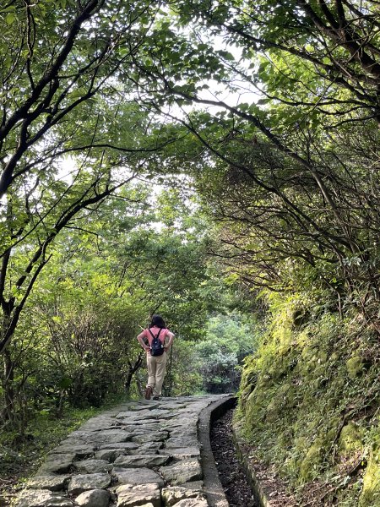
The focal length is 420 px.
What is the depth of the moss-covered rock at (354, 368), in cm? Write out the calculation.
Endpoints: (355, 356), (355, 377)
Actual size ~ 20.7 cm
Size in pixels = 377 - 356 = 21 px
Depth = focal length * actual size / size in pixels = 420 * 20.7 / 21 = 414.0 cm
